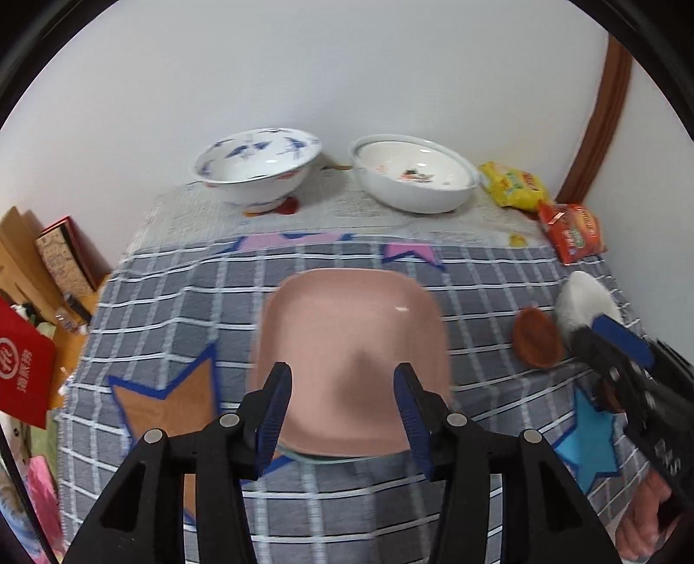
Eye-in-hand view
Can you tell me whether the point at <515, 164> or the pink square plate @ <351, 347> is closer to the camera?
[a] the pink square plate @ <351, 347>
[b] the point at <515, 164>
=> [a]
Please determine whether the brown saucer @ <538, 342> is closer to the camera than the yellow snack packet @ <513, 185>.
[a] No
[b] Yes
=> [b]
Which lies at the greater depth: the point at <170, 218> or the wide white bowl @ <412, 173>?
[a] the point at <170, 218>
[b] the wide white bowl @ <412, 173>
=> [b]
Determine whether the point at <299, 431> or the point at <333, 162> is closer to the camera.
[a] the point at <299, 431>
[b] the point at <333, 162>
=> [a]
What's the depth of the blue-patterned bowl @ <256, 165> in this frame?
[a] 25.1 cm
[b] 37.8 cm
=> [b]
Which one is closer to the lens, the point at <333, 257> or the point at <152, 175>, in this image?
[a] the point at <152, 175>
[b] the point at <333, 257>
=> [b]
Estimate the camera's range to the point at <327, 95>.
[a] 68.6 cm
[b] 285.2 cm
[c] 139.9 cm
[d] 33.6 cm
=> [d]
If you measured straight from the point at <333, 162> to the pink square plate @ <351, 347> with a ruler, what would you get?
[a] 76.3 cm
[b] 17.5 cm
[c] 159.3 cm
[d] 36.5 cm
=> [d]
